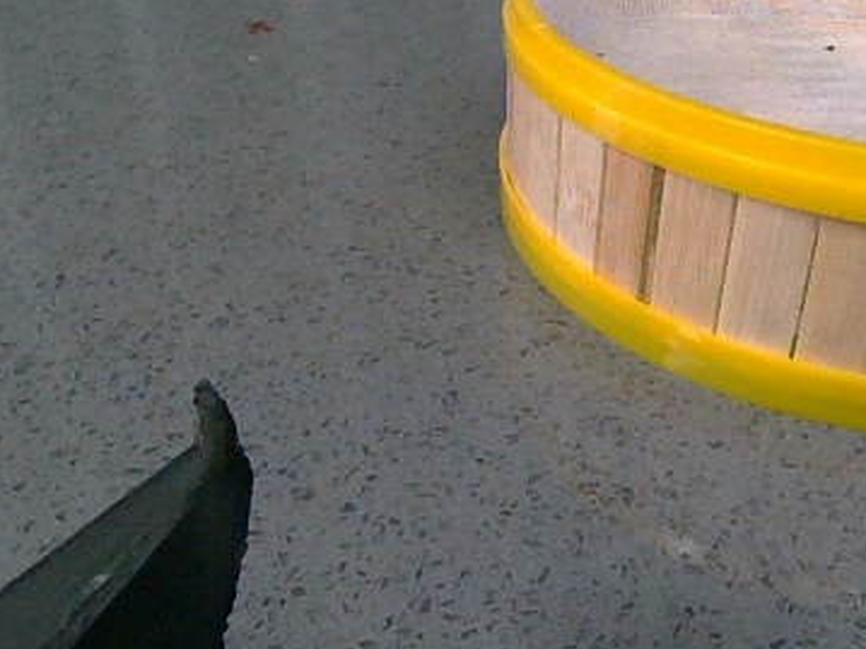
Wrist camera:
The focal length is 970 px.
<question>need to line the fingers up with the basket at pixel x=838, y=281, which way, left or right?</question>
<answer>right</answer>
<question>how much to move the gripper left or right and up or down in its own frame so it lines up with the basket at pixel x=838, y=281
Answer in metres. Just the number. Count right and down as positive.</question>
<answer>0.050, 0.035</answer>
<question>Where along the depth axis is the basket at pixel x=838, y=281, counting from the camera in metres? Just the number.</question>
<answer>0.201</answer>
